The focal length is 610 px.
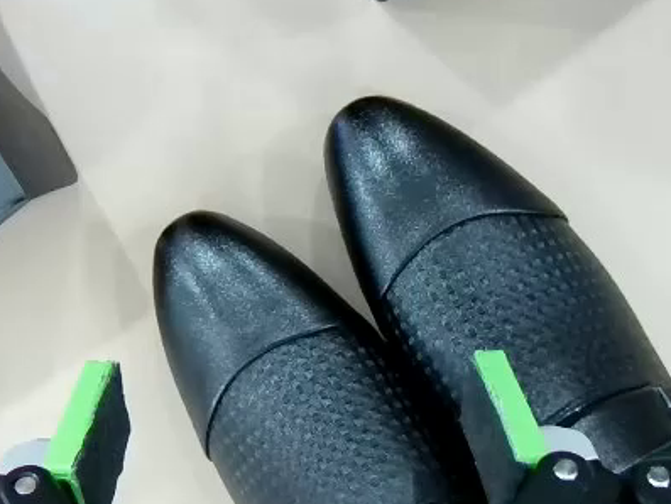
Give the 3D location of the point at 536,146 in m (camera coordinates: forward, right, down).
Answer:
(0.250, 0.086, -0.044)

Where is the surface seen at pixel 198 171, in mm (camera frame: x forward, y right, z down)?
(255, -58, -34)

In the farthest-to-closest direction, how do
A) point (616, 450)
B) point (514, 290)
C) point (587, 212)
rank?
1. point (587, 212)
2. point (514, 290)
3. point (616, 450)

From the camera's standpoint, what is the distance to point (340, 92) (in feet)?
0.834

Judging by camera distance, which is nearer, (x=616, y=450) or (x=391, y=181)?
(x=616, y=450)

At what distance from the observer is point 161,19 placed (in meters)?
0.261

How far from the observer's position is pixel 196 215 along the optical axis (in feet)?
0.748

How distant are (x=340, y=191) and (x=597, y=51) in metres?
0.137

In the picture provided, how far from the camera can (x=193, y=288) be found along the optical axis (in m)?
0.218

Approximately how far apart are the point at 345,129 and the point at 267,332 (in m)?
0.079

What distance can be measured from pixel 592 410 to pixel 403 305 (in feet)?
0.235

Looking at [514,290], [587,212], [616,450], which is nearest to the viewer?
[616,450]

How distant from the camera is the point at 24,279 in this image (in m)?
0.257

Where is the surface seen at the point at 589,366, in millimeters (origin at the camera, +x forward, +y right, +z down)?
(178, 79, 36)

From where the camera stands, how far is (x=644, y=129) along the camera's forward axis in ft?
0.814

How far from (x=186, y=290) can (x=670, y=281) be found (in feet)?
0.671

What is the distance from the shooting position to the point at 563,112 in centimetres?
25.0

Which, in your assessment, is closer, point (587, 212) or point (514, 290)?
point (514, 290)

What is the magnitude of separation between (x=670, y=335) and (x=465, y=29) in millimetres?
164

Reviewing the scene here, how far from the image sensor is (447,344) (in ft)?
0.628

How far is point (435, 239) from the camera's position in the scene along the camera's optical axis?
20.3 cm

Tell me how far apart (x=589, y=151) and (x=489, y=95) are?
50 millimetres

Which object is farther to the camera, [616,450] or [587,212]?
[587,212]
